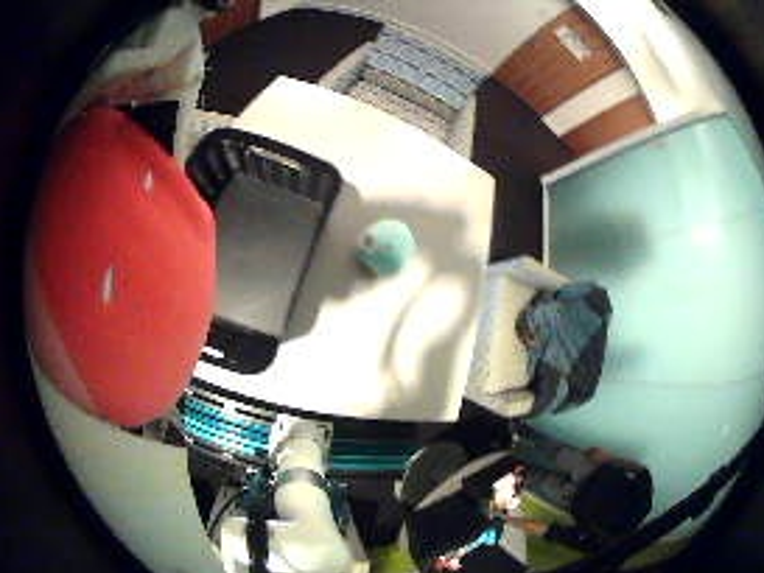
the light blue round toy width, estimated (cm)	10.7
